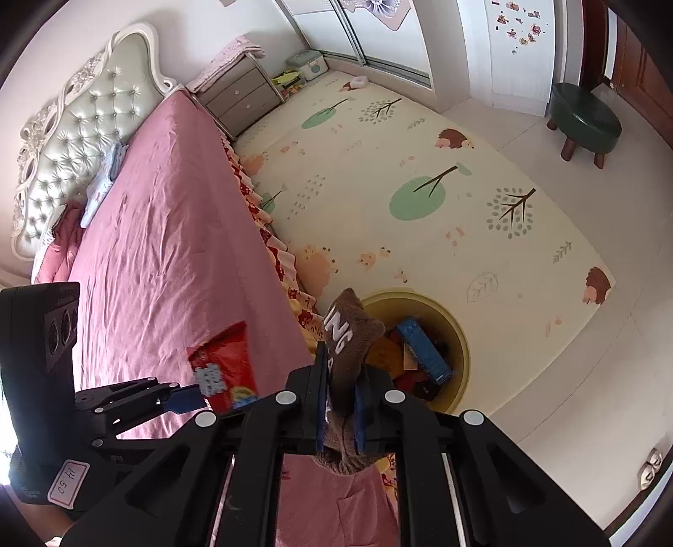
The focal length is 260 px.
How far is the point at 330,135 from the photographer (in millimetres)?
1069

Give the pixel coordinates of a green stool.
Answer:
[585, 118]

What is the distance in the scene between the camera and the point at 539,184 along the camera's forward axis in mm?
657

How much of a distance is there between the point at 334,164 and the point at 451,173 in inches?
18.69

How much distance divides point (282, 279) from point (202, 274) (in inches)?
12.77

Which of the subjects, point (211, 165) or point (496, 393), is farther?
point (211, 165)

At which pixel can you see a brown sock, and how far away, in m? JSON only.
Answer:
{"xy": [349, 333], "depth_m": 0.095}

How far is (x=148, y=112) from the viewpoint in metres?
1.081

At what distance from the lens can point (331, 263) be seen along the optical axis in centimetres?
85.2

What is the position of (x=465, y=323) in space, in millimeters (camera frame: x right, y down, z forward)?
(363, 112, 645)

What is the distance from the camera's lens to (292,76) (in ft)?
4.275

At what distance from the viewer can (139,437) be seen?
287mm

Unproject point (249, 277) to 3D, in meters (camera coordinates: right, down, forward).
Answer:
(-0.156, -0.009, 0.454)

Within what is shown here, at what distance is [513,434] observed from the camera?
49.6 cm

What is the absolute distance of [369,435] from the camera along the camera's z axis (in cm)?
6.6

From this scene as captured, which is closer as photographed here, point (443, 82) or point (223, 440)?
point (223, 440)

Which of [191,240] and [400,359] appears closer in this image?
[191,240]

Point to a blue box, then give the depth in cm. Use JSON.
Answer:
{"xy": [425, 349], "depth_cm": 56.0}

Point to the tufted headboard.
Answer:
(76,139)

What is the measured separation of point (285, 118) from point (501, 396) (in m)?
1.644

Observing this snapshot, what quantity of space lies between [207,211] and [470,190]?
0.788m

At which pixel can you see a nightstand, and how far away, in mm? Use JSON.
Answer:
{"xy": [240, 101], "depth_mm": 1212}
